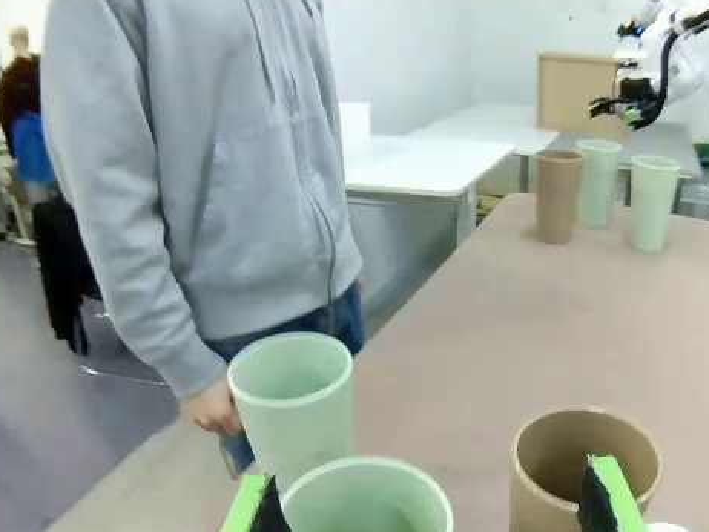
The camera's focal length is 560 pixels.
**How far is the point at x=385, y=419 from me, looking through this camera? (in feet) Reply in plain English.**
Its depth is about 1.8 ft.

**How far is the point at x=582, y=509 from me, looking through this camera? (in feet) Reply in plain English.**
Its depth is about 0.4 ft.

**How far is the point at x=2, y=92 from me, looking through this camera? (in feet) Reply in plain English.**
Its depth is about 9.8 ft.

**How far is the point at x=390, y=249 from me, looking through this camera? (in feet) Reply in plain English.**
Its depth is about 9.0 ft.

